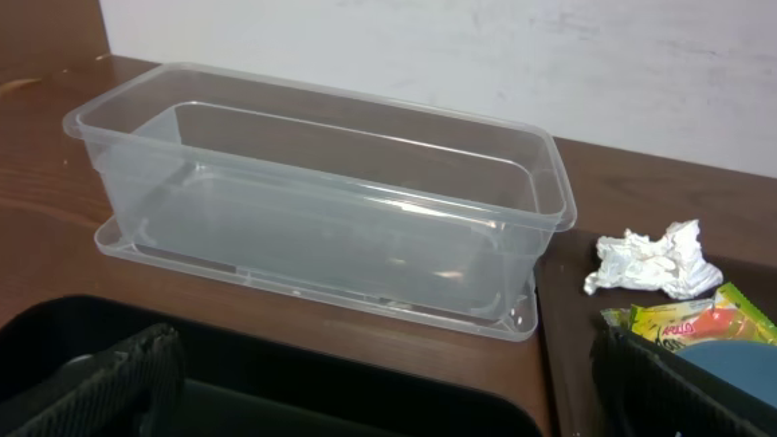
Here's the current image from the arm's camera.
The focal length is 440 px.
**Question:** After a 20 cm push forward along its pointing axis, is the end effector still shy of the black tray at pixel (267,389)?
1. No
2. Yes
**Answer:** 1

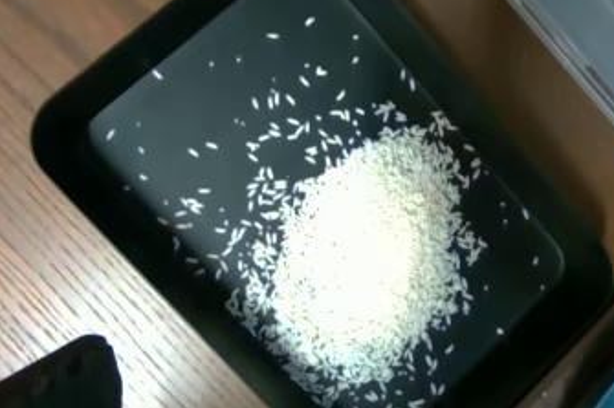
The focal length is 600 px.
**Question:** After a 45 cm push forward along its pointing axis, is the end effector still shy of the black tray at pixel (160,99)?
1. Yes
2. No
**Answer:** 2

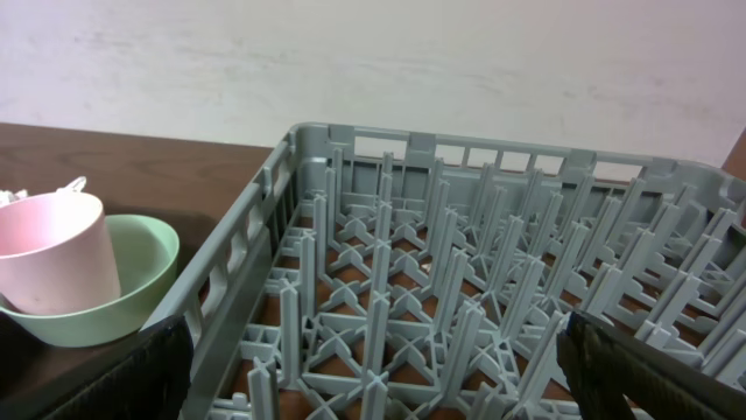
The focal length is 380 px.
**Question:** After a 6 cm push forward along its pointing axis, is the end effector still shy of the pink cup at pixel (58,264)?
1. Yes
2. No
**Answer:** 1

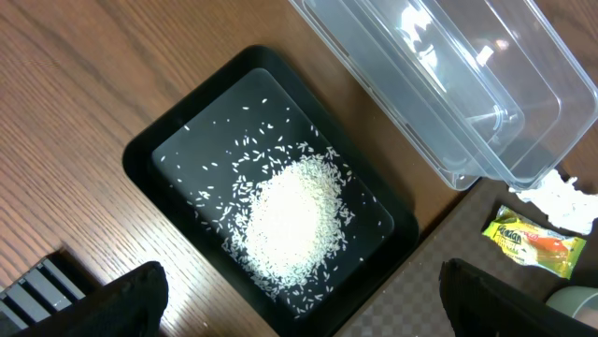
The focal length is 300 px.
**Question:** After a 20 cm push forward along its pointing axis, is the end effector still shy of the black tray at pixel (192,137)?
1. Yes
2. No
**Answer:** 1

